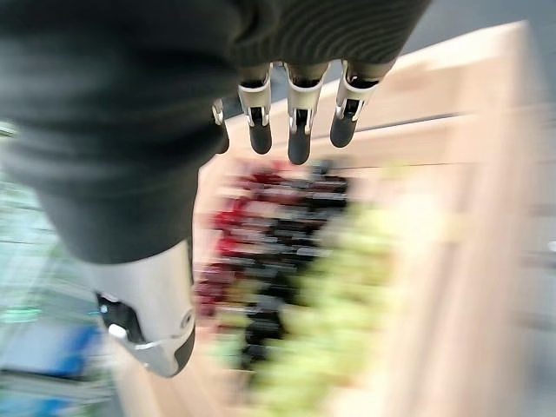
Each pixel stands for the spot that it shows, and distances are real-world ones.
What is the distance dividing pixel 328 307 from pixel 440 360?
108 millimetres

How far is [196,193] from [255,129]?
4.14 inches

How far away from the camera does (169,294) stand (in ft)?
0.247

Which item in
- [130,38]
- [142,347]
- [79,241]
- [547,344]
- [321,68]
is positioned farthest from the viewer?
[547,344]

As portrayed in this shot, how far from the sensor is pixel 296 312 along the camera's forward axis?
23.9 cm

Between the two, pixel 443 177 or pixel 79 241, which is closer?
pixel 79 241

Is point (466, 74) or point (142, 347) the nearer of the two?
point (142, 347)

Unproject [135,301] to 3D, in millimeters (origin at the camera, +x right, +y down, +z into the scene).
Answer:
(-34, 21, 72)

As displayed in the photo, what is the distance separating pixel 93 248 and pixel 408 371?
0.468 ft

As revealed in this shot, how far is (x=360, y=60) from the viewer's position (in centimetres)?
7.6

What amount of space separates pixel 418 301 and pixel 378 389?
0.095m

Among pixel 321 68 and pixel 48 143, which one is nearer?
pixel 48 143

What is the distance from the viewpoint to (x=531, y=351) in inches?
5.91

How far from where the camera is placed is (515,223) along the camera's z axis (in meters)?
0.147

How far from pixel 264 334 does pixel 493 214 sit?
0.628ft

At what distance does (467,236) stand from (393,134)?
126mm

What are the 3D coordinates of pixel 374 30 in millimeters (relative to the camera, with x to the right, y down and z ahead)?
(26, -46, 66)

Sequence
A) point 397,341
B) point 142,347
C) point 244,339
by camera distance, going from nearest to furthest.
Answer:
point 142,347 < point 397,341 < point 244,339

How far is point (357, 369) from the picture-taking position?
20.1 cm

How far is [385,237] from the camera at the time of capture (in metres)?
0.227

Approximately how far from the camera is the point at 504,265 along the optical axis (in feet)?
0.453

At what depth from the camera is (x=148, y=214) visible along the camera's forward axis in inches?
2.37

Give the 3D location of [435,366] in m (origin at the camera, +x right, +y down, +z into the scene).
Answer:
(0.076, 0.064, 0.123)
